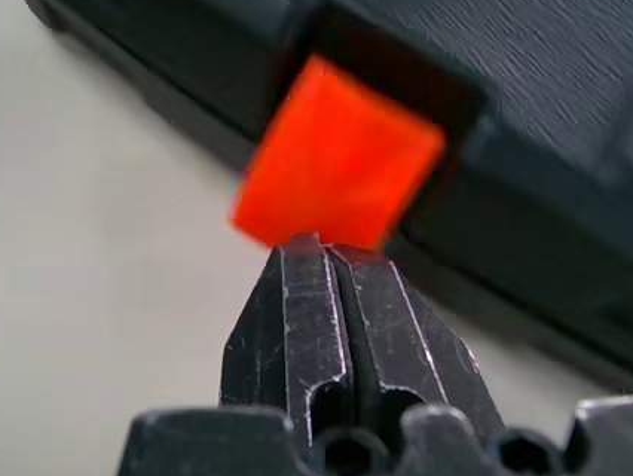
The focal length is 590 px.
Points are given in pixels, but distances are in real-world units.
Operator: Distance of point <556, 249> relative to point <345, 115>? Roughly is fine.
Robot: 5 cm.
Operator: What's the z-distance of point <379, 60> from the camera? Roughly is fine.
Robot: 11 cm.
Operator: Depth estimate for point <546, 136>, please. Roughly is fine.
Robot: 11 cm.
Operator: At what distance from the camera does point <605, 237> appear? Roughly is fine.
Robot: 11 cm.
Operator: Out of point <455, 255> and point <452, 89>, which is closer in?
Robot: Point <452, 89>.
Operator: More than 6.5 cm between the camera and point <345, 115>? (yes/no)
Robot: Yes.
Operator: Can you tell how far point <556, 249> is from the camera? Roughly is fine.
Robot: 11 cm.
